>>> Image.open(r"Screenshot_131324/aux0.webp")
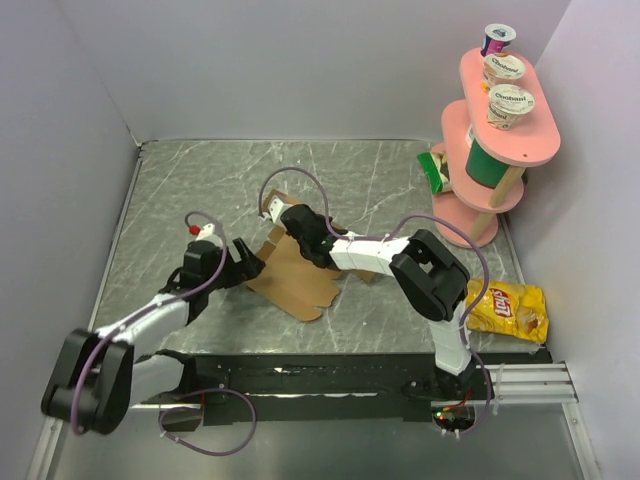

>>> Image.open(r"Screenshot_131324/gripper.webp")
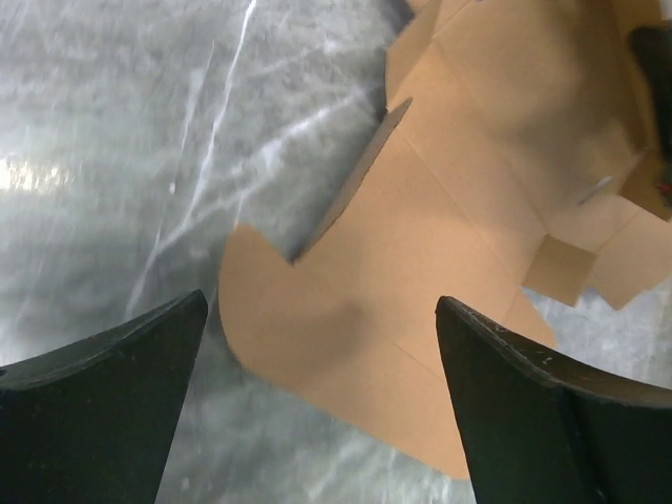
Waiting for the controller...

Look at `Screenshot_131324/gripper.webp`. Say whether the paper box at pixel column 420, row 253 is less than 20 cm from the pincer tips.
yes
